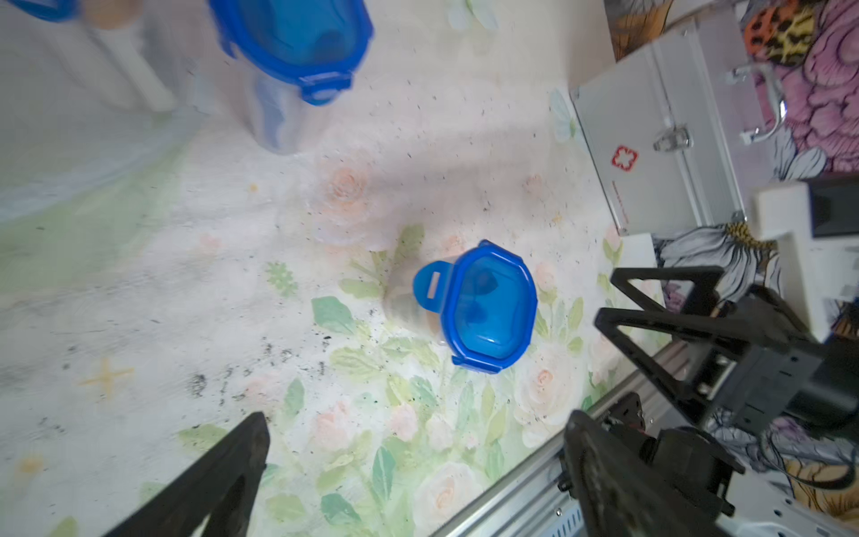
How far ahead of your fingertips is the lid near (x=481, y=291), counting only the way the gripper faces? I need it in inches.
4.9 inches

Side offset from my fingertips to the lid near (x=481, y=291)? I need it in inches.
right by 1.8 inches

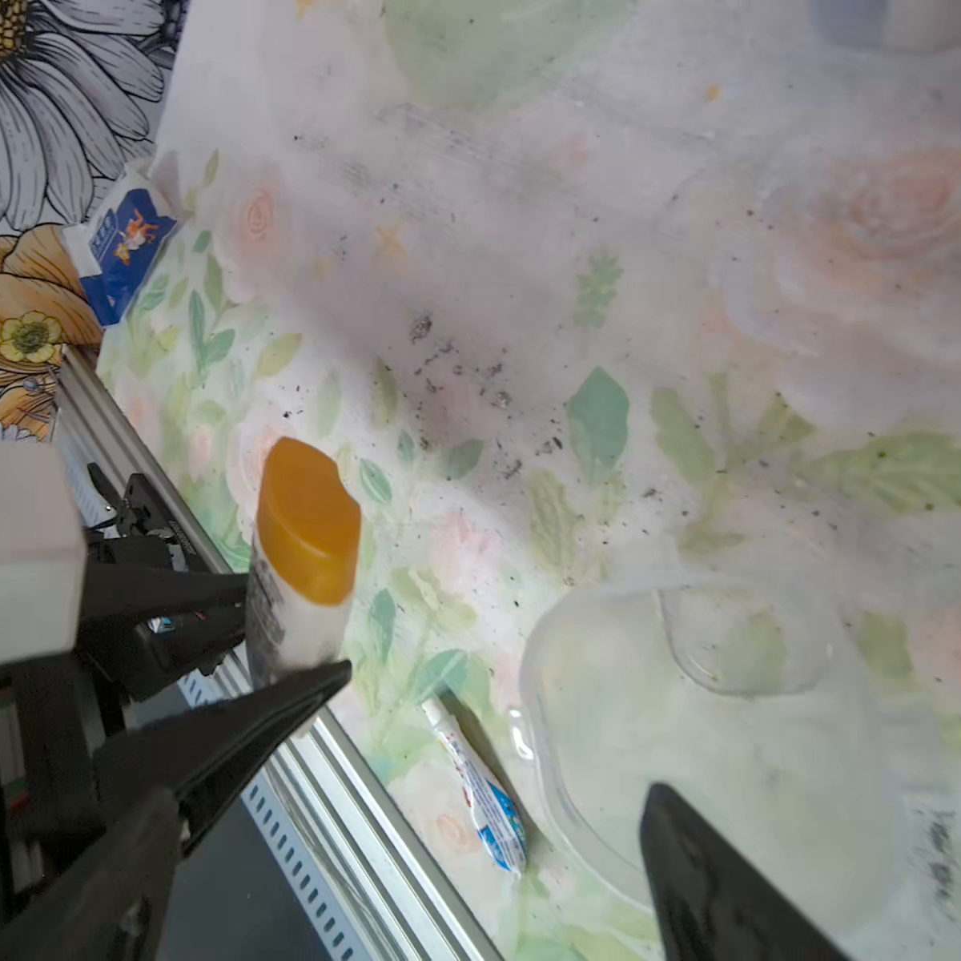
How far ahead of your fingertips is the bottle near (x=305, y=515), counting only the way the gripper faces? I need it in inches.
2.7 inches

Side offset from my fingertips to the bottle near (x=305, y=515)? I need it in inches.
left by 1.1 inches

